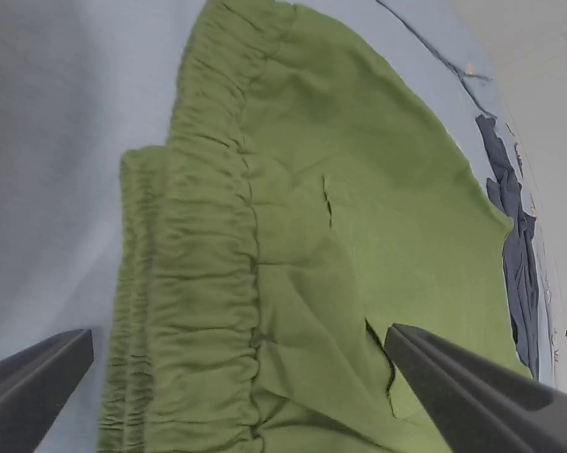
1. Distance, the surface at (102, 334) to the surface at (157, 42), in mm?
Around 140 millimeters, point to point.
2. How far into the scene is the surface at (510, 281), counting from the camera, in mm?
Approximately 489 millimeters.
3. At what distance from the camera does the surface at (65, 33) appear, in mm?
Somewhere near 105 millimeters.
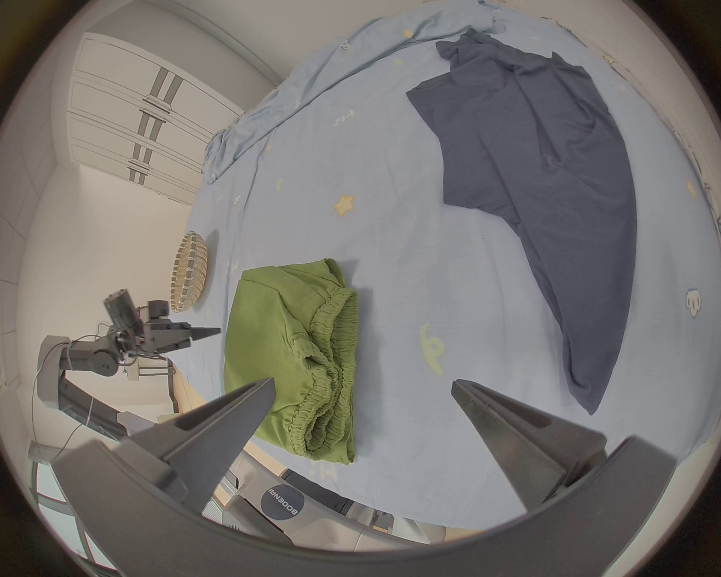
4. Distance, the surface at (239, 254) to the surface at (536, 302), in mm?
Around 540 millimeters, point to point.
5. How far into the scene is the surface at (536, 302), counting from the camera, in mm?
Approximately 138 millimeters.
6. At what distance from the camera does the surface at (332, 346) appear, in mm?
Somewhere near 201 millimeters.
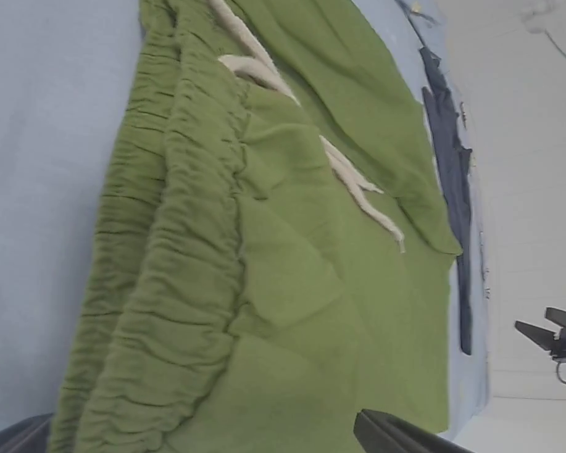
7. Distance, the surface at (317, 74) to the surface at (165, 19), in mm?
Around 104 millimeters, point to point.
8. How far into the scene is the surface at (36, 120), counting from the camera, in mm?
Approximately 90 millimeters.
9. At what distance from the camera does the surface at (221, 127) appear, in mm?
Somewhere near 113 millimeters.
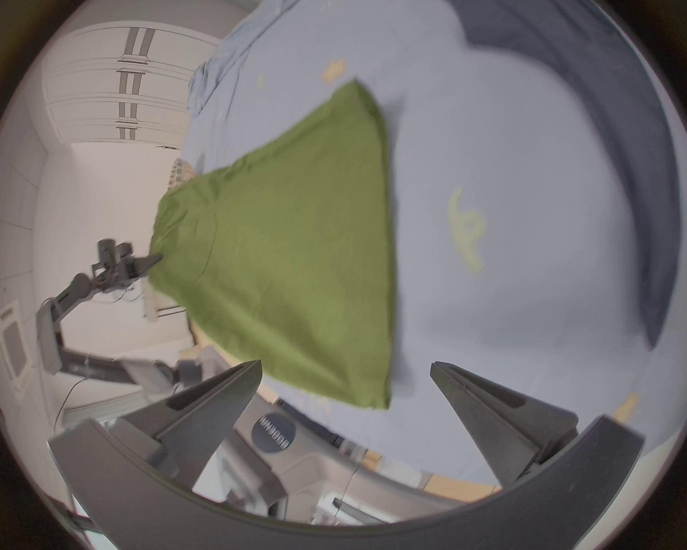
10. Distance, the surface at (276, 222) to the surface at (486, 169), in mm?
Around 201 millimeters, point to point.
11. How far into the scene is the surface at (354, 237), counting from the camera, in mm?
Approximately 152 millimeters.
12. At what distance from the camera does the surface at (253, 385) appear, in mm?
Somewhere near 79 millimeters.
